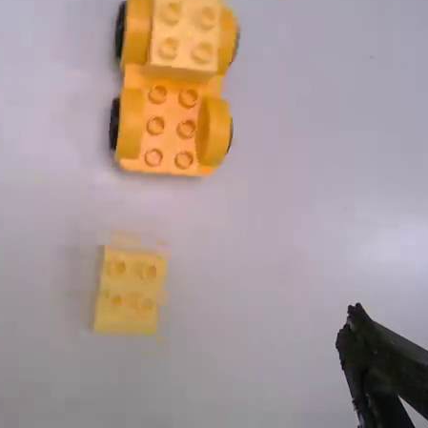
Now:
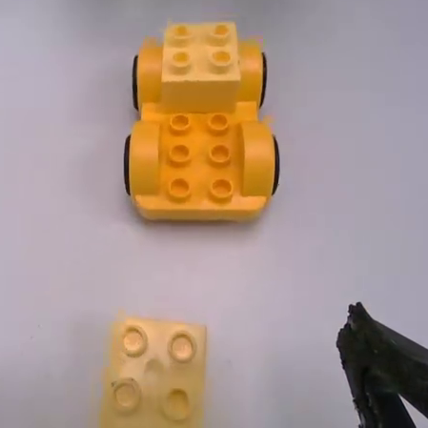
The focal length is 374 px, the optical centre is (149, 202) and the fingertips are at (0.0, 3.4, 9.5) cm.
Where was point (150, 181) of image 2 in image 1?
[132, 147]
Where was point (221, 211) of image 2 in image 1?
[183, 174]
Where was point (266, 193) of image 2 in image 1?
[218, 163]
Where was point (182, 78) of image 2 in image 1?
[169, 63]
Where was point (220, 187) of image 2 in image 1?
[185, 157]
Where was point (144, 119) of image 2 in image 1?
[129, 84]
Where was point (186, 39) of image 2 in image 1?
[175, 19]
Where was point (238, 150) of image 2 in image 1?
[203, 125]
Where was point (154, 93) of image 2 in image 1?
[140, 55]
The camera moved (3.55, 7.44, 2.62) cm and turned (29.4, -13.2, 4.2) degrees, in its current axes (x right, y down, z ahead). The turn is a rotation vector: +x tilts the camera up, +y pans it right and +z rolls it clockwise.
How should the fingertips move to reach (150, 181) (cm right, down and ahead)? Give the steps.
Match in image 1: (132, 147)
Lens distortion: small
Corrected for the turn = (132, 147) rotated by (-29.4, 13.2, -4.2) degrees = (226, 345)
Shift in y = 345 - 181 = 164 px
Pixels from centre = 345 - 202 = 143 px
Depth = (focal length * move down - pixels from centre * move ahead) / shift = (374 * 7.44 - 143 * 2.62) / 164 = (2782.56 - 374.66) / 164 = 2407.9 / 164 = 14.7 cm
Right of the camera = (x - centre x) * depth / focal length = (150 - 149) * 14.7 / 374 = 0.0 cm
Down from the camera = (y - centre y) * depth / focal length = (181 - 202) * 14.7 / 374 = -0.8 cm
Offset = (right, down, depth) - fingertips = (0.0, -0.8, 14.7) - (0.0, 3.4, 9.5) = (0.0, -4.2, 5.2) cm
Is that point where the fingertips would close? no
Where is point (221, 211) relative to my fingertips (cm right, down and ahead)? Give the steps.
Match in image 1: (183, 174)
Lens distortion: small
Corrected for the turn = (183, 174) rotated by (-29.4, 13.2, -4.2) degrees = (289, 376)
Shift in y = 376 - 211 = 165 px
Pixels from centre = 376 - 202 = 174 px
Depth = (focal length * move down - pixels from centre * move ahead) / shift = (374 * 7.44 - 174 * 2.62) / 165 = (2782.56 - 455.88) / 165 = 2326.68 / 165 = 14.1 cm
Right of the camera = (x - centre x) * depth / focal length = (221 - 149) * 14.1 / 374 = 2.7 cm
Down from the camera = (y - centre y) * depth / focal length = (211 - 202) * 14.1 / 374 = 0.3 cm
Offset = (right, down, depth) - fingertips = (2.7, 0.3, 14.1) - (0.0, 3.4, 9.5) = (2.7, -3.1, 4.6) cm
Is that point where the fingertips would close? no
